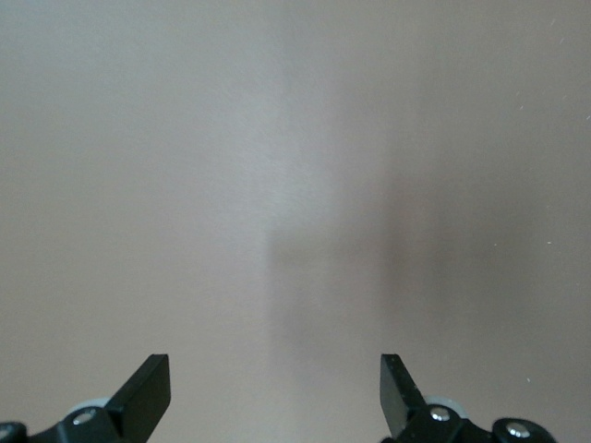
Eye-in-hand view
[request] 80 cm — is the spot at (37, 424) closer than that to the camera?
(A) Yes
(B) No
[reply] A
[request] Does the spot at (445, 188) sit beyond the 11 cm mark from the camera?
(A) Yes
(B) No
[reply] A
[request] Estimate how far from the lens the spot at (440, 339) is.
(A) 26 cm
(B) 47 cm
(C) 86 cm
(D) 156 cm
[reply] A
